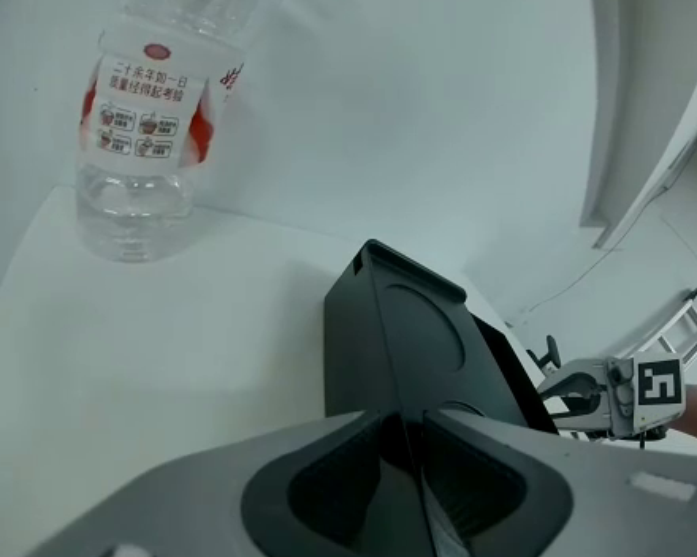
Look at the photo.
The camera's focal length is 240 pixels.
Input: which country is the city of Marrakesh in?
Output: Marrakesh is in Morocco.
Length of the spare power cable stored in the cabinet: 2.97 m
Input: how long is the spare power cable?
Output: 2.97 m
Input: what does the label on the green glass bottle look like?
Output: The bottle is clear plastic, not green glass, and its label is mostly white with red parts and Chinese text.
Input: Depth estimate for the box at 409,323, please. In meters, please.
Output: 0.151 meters
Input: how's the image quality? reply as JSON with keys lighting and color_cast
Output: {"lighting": "bright enough to see clearly", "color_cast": "slightly cool green"}
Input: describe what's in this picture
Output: A gripper's jaws are at a dark grey box-like object on a white surface, with a clear plastic bottle at upper left and another gripper-like device with a black-and-white marker at right.
